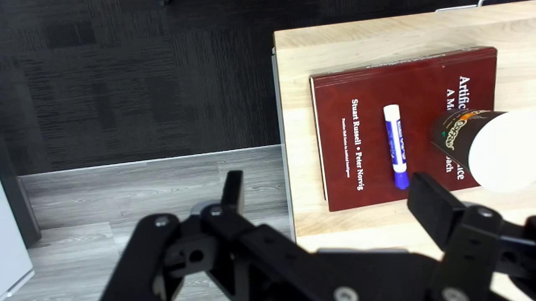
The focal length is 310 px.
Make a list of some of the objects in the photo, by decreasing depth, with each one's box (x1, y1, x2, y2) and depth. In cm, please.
- dark red book: [310, 47, 497, 211], 44.2 cm
- blue dry-erase marker: [384, 105, 409, 190], 40.4 cm
- white lidded cup: [431, 107, 536, 192], 32.8 cm

